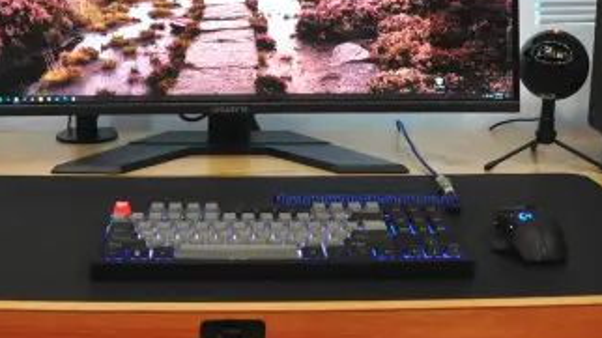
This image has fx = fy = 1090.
the monitor stand at (229, 144) long side: 47.0 cm
the mechanical keyboard at (283, 239) end-to-end length: 34.6 cm
line length the monitor stand at (229, 144) to the computer mouse at (530, 236): 48.3 cm
Euclidean distance the mechanical keyboard at (283, 239) to the desk mat at (73, 226): 24.1 cm
